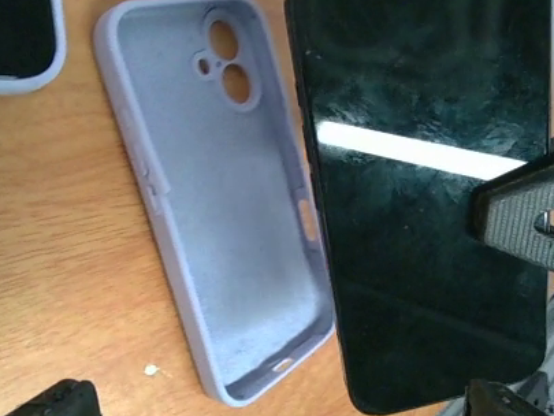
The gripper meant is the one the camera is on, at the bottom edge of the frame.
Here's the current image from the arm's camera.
Prompt: Do you need to move left to be aligned with the phone near (426, 171)?
(1) Yes (2) No
Response: (2)

Prompt: to reach the case near (214, 185) do the jaws go right?
(1) No (2) Yes
Response: (1)

Prompt: Tell me the along-axis distance from the gripper's tips to the phone near (426, 171).
(1) 0.073 meters (2) 0.043 meters
Response: (1)

Prompt: The case near (214, 185): still ahead of the fingertips after they advance 0.23 meters in the direction they face?
(1) No (2) Yes
Response: (1)

Prompt: In camera terms, does the TCP go up or down to point at the phone near (426, 171)?
(1) up (2) down
Response: (1)

